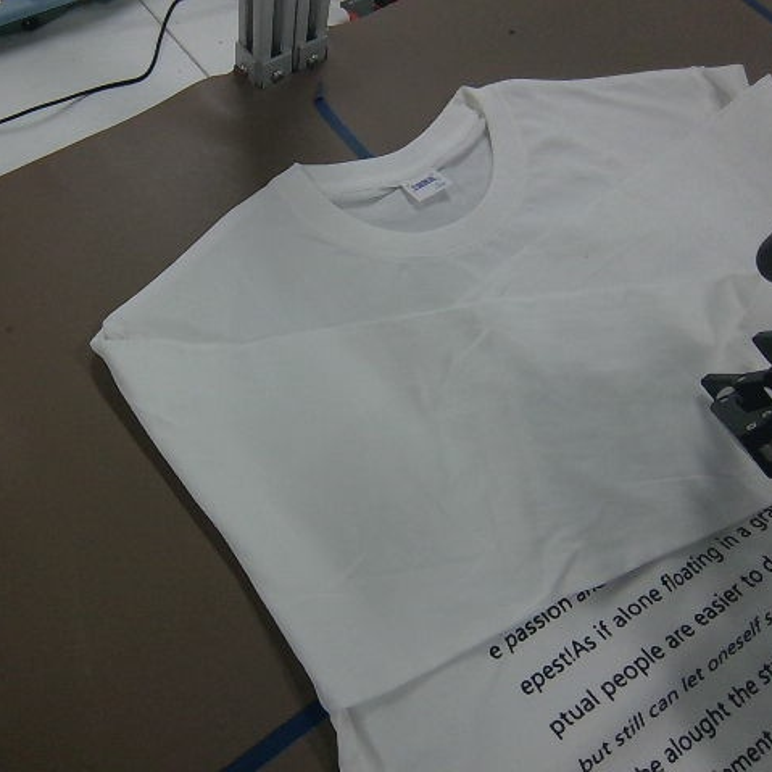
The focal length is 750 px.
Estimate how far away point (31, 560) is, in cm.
40.1
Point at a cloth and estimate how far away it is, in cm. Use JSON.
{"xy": [431, 408], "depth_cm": 45.3}
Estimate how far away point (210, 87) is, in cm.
56.5
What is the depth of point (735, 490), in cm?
43.3
